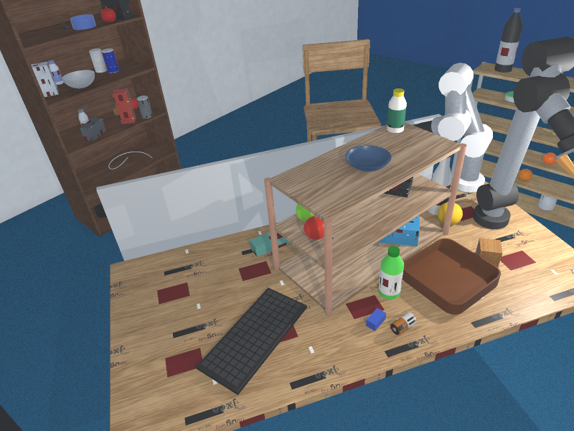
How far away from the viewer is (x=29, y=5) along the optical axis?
2.24 meters

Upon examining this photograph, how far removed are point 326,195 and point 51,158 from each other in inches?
83.44

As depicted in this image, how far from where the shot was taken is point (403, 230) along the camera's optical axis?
4.357 feet

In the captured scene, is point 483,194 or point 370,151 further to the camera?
point 483,194

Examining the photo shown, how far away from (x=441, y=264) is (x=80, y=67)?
2303mm

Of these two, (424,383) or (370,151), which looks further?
(424,383)

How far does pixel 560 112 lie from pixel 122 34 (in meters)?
2.42

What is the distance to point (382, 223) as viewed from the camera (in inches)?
47.64

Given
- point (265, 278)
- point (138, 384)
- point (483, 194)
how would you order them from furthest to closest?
point (483, 194)
point (265, 278)
point (138, 384)

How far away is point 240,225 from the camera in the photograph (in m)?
1.80

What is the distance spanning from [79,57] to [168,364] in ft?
6.95

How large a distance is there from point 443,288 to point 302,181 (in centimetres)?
50.2

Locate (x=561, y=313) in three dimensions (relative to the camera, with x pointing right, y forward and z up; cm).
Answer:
(72.0, 115.0, -25.7)

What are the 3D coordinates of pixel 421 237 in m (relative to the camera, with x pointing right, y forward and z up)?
(0.425, 1.384, -0.069)

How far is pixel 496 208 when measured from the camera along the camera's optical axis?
138.0 cm

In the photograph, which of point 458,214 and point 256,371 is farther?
point 458,214

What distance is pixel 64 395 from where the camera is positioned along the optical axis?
6.077 ft

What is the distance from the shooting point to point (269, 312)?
117.6 centimetres

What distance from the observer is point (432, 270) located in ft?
4.19

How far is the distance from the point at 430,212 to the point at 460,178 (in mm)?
210

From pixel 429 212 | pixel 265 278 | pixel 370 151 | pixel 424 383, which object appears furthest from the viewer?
pixel 424 383

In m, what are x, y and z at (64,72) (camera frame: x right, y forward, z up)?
(-1.263, 2.484, 0.812)

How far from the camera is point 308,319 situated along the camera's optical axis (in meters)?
1.17
